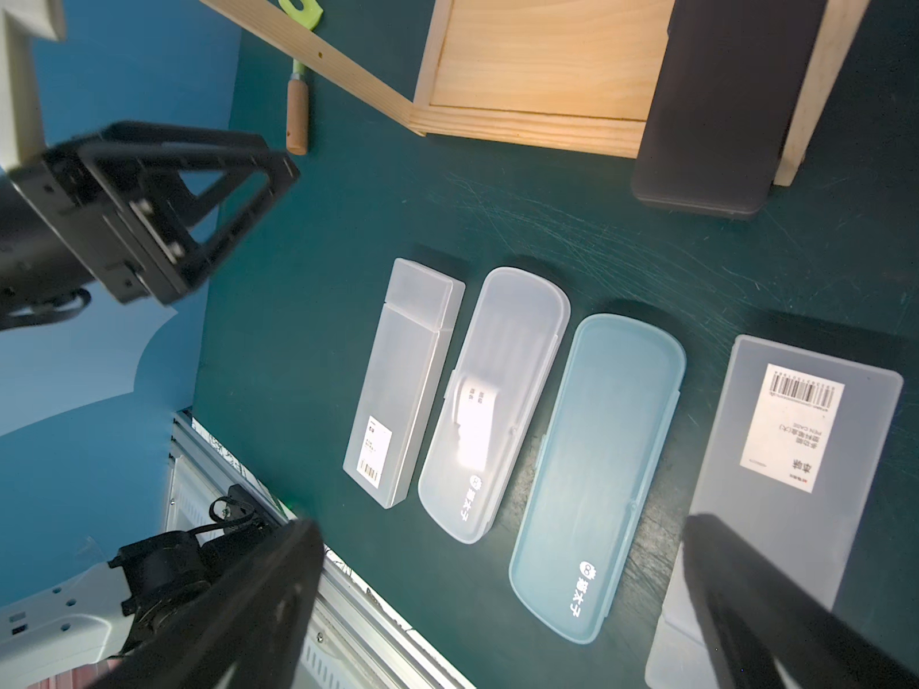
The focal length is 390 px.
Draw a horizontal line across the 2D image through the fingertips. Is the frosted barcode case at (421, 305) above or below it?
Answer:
above
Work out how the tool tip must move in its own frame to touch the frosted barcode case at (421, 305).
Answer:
2.6in to the left, 2.1in down, 10.3in forward
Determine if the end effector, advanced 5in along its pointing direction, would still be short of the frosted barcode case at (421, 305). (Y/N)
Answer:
Y
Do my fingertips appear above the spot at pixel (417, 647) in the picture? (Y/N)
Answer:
Y
